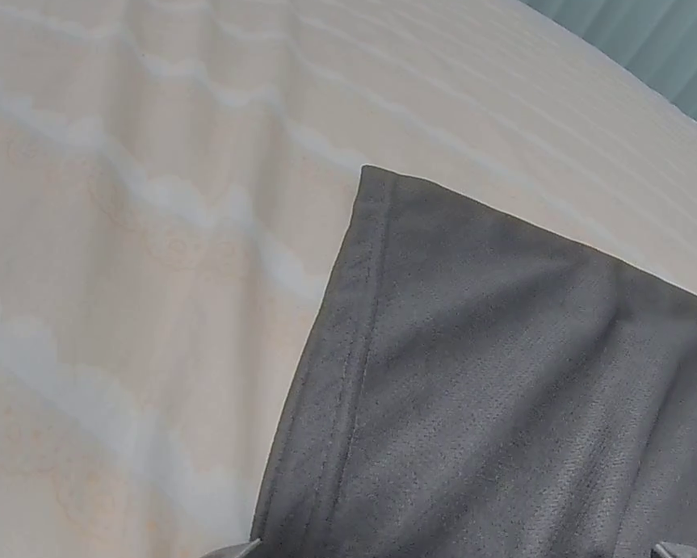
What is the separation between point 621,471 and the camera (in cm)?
11.4

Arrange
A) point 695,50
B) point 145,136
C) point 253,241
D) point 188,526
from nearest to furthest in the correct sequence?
point 188,526 → point 253,241 → point 145,136 → point 695,50

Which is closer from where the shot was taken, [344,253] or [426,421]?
[426,421]

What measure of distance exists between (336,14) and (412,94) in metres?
0.145

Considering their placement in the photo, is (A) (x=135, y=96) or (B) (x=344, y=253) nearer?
(B) (x=344, y=253)

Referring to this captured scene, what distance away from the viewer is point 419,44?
360 mm

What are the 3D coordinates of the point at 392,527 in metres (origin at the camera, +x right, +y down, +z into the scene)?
(0.009, 0.061, 0.092)

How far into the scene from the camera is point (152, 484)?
0.093 metres

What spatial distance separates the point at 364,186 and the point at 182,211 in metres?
0.073

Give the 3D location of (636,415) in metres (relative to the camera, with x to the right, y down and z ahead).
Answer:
(0.112, 0.052, 0.133)

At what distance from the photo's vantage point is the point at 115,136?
0.170m

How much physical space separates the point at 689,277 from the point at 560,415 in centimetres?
22.2

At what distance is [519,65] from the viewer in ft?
1.466

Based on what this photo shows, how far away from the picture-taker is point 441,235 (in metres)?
0.173

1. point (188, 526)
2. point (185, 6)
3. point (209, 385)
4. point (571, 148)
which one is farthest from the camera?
point (571, 148)

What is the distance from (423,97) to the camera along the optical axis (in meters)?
0.282

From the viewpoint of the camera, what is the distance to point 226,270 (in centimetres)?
13.9

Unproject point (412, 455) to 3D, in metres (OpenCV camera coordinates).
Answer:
(0.016, 0.049, 0.108)

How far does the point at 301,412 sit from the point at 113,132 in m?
0.144

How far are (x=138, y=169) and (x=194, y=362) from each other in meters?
0.089

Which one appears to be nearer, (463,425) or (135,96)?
(463,425)

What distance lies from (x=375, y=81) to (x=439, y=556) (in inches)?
10.77

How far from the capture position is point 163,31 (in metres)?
0.245
